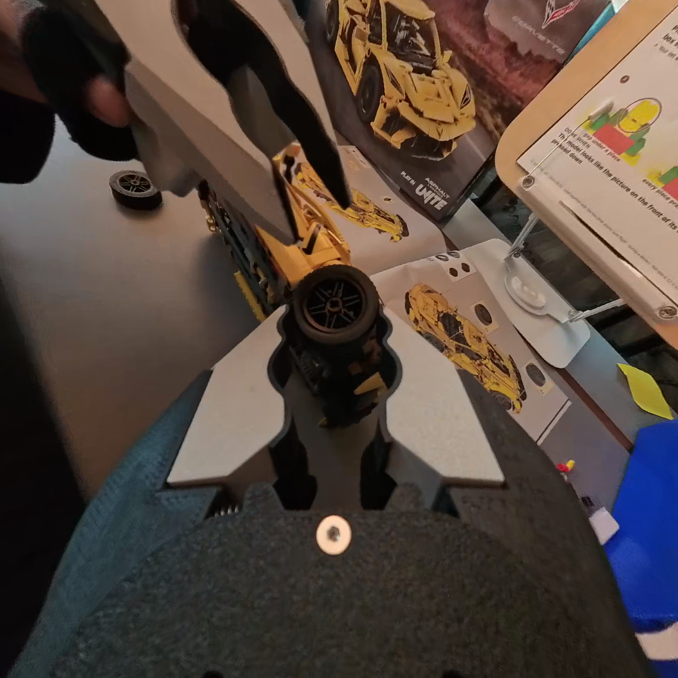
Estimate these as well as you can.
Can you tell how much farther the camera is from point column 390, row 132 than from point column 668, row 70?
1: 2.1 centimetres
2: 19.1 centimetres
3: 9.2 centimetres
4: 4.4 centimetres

2: 19.1 centimetres

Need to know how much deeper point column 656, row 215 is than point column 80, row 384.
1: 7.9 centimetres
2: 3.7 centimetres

1: 7.9 centimetres

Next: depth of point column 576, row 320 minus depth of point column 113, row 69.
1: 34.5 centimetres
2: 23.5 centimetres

1: 34.5 centimetres

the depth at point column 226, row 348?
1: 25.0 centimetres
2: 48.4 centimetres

1: 25.0 centimetres

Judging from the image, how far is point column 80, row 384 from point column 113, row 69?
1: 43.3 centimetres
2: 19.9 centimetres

2: 19.9 centimetres

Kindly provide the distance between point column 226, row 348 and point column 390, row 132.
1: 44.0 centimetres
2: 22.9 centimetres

1: 44.0 centimetres

